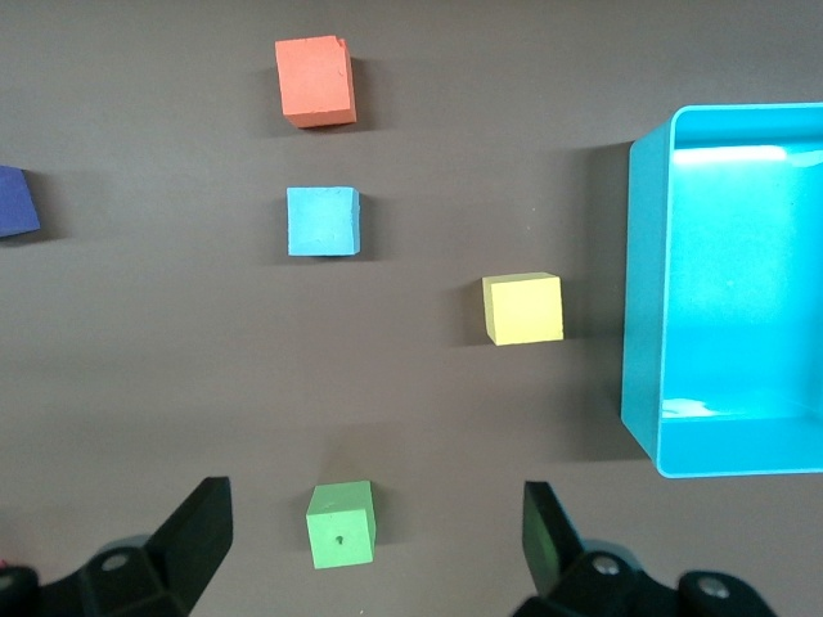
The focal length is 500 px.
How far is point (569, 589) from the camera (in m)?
0.097
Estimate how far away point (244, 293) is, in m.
0.516
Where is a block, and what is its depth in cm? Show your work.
Position in the image: (313, 64)
Endpoints: (281, 85), (351, 78)
Apparent size = √((351 − 281)² + (85 − 78)²) = 70 px
Actual size ≈ 6.2 cm
Depth = focal length × actual size ÷ apparent size = 500 × 6.2 ÷ 70 = 44.3 cm
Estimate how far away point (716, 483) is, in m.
0.556
